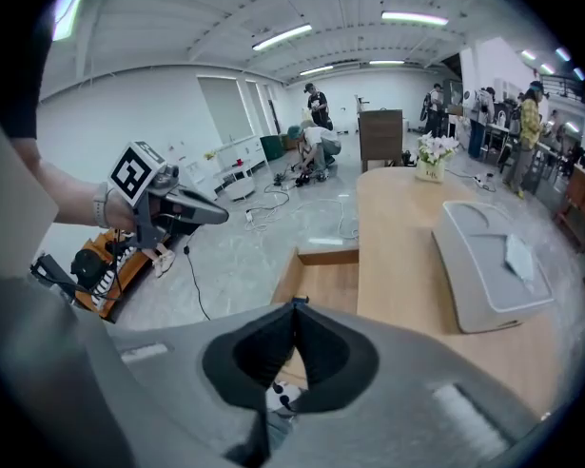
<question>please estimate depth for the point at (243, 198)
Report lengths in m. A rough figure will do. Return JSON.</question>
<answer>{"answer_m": 2.1}</answer>
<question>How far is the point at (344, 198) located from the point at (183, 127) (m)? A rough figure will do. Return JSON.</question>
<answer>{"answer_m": 3.0}</answer>
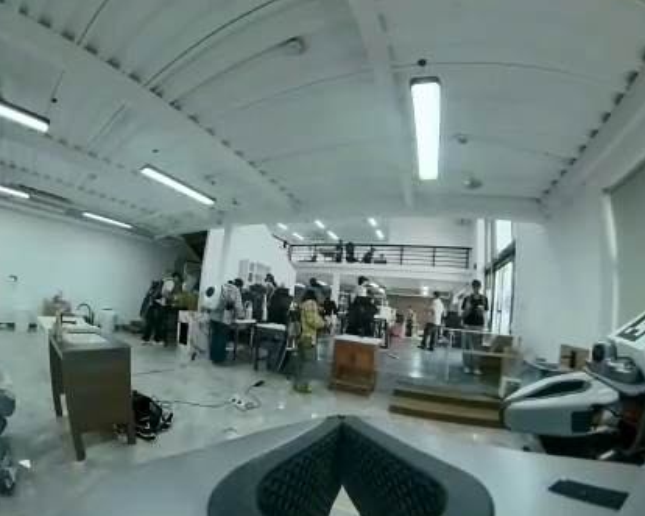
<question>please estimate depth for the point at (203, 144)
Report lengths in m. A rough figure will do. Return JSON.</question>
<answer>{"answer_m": 2.7}</answer>
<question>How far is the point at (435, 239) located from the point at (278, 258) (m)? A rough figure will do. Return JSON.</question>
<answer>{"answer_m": 3.8}</answer>
